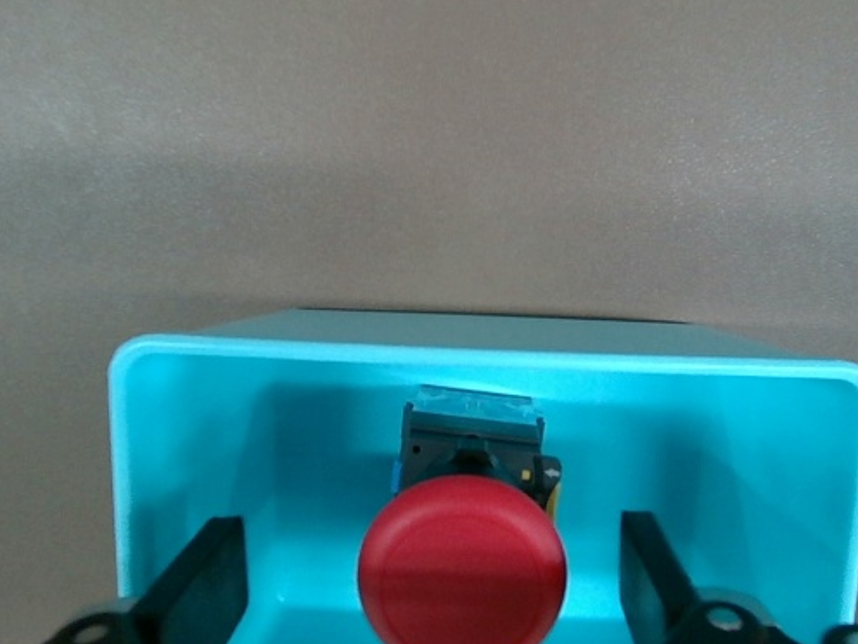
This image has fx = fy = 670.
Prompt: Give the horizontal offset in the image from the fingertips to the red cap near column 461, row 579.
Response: 0.007 m to the right

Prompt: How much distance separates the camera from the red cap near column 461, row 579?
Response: 0.118 m

